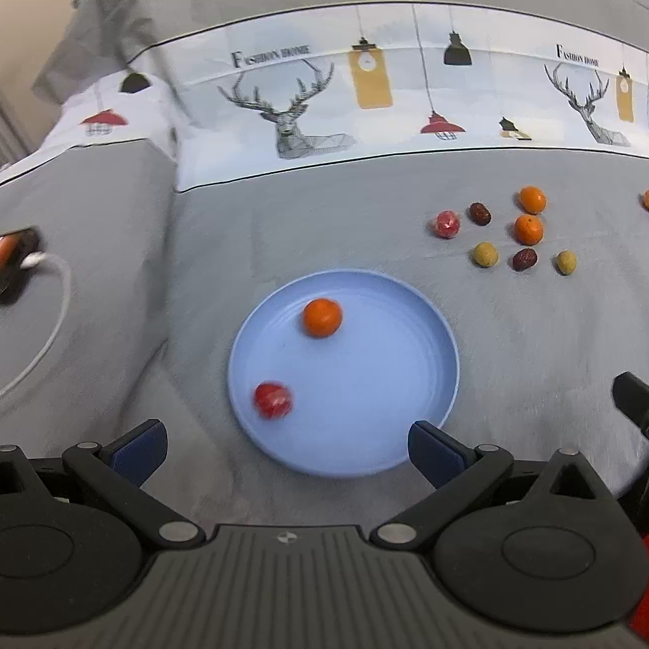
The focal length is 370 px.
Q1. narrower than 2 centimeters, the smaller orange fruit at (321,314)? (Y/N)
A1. N.

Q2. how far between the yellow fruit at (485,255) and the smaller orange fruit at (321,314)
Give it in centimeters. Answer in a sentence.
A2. The smaller orange fruit at (321,314) lies at a distance from the yellow fruit at (485,255) of about 19.6 centimeters.

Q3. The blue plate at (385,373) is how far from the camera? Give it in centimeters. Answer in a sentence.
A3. The blue plate at (385,373) is at a depth of 31.9 centimeters.

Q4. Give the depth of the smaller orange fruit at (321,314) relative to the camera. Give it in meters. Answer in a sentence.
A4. The estimated depth of the smaller orange fruit at (321,314) from the camera is 0.336 meters.

